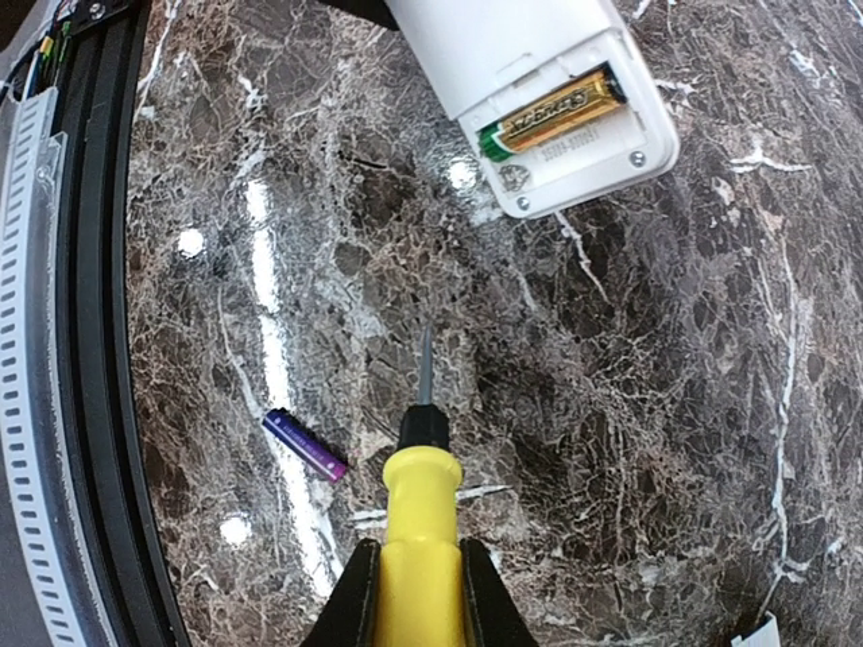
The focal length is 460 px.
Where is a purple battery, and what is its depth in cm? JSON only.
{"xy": [279, 423], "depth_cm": 20.1}
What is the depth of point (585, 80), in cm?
9.5
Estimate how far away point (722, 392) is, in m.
0.19
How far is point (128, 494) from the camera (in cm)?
20.4
